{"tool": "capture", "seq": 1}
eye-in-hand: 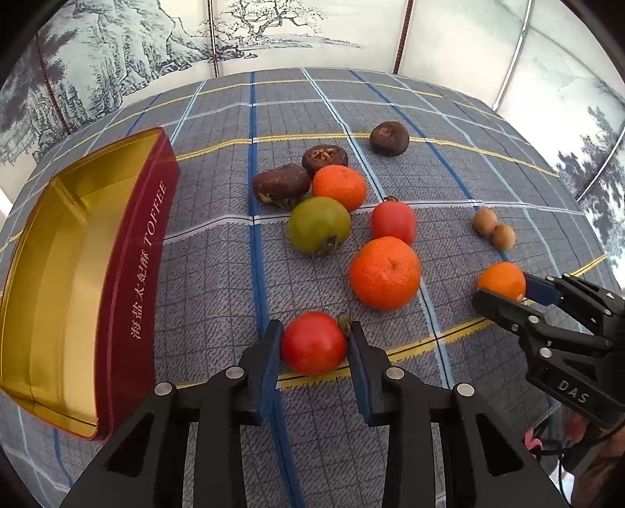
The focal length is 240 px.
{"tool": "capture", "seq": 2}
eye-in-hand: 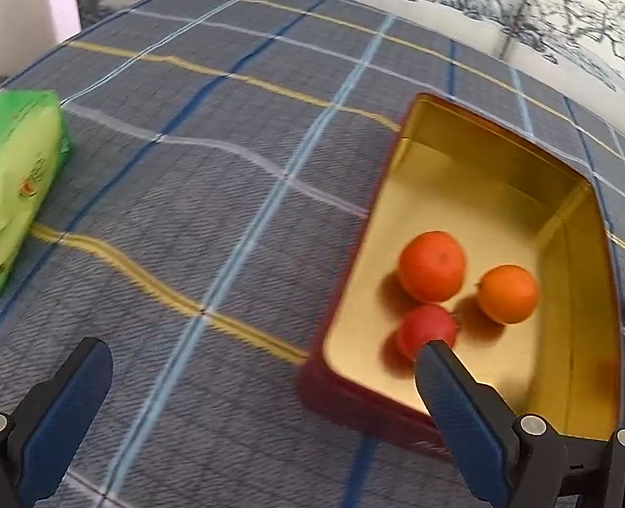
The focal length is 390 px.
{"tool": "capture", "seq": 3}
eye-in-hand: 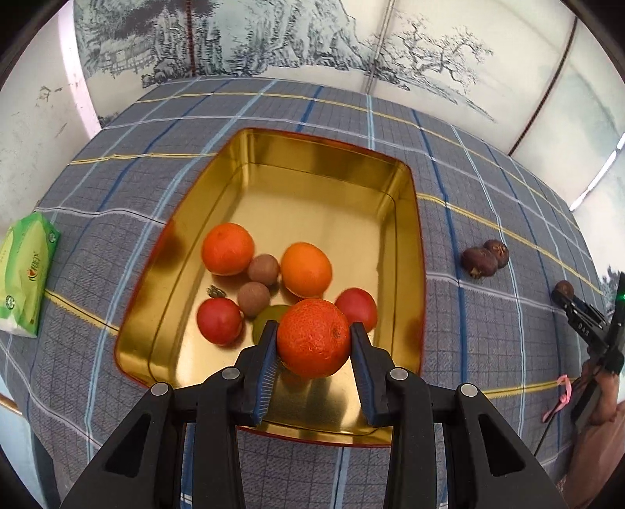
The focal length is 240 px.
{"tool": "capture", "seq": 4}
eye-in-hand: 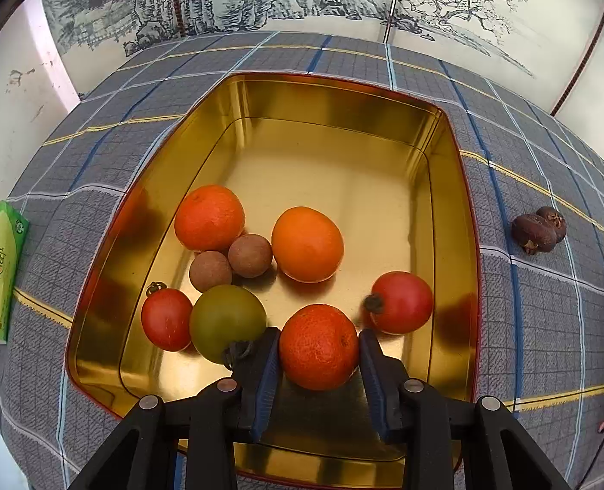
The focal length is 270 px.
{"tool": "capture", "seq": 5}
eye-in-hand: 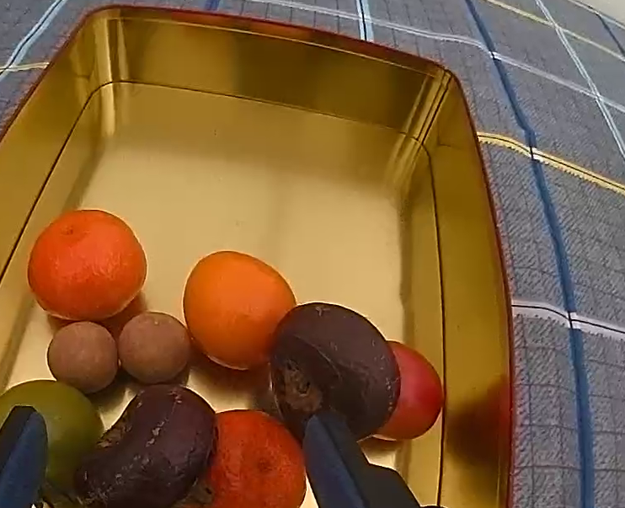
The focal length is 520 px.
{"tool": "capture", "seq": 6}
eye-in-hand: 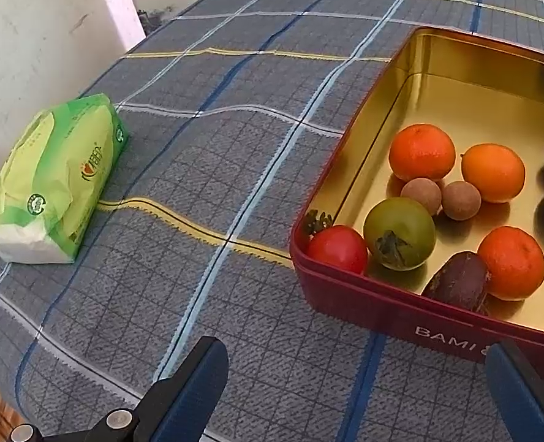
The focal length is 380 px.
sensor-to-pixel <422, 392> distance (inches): 6
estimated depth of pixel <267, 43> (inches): 15
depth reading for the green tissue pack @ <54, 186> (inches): 9
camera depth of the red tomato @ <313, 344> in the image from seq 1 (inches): 4
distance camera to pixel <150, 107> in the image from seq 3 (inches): 13
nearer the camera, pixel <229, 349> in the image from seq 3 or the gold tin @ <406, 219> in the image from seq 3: pixel <229, 349> in the image from seq 3
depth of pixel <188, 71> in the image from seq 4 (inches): 12
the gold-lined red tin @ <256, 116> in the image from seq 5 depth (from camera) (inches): 10
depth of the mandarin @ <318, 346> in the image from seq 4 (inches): 4
